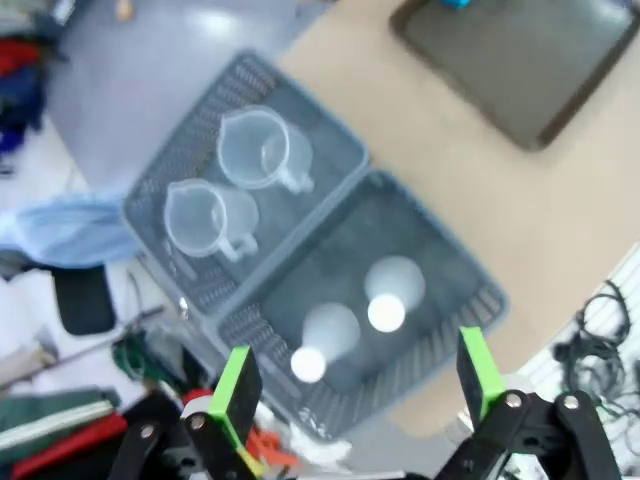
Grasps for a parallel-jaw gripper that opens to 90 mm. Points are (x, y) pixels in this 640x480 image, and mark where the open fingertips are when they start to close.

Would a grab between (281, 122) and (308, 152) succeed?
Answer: No

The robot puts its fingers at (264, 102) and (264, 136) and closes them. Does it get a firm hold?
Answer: Yes

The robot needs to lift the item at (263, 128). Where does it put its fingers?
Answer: [[275, 146], [313, 127]]

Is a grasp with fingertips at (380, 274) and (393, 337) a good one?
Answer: Yes

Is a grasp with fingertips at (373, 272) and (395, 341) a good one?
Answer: Yes

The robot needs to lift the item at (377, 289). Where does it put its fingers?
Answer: [[365, 316], [414, 311]]

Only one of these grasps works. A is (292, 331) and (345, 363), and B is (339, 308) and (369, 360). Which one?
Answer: A

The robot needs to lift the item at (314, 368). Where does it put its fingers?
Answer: [[295, 343], [336, 362]]

